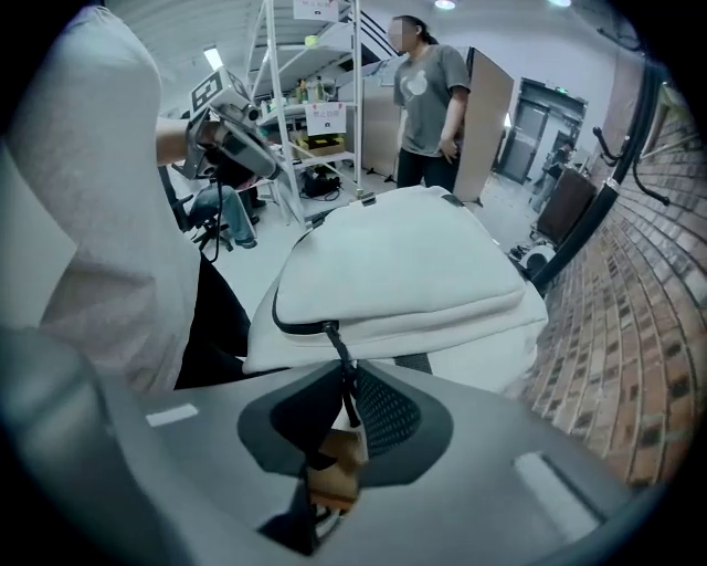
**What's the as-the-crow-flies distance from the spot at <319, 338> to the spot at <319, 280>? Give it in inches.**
About 2.6 in.

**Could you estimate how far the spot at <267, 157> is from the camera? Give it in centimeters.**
About 16.5 cm.

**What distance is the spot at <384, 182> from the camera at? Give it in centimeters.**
About 227.2 cm.

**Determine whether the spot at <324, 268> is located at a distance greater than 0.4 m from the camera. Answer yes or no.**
No.

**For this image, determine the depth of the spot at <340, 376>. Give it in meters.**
About 0.098 m.

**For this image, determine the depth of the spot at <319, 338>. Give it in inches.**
About 5.5 in.

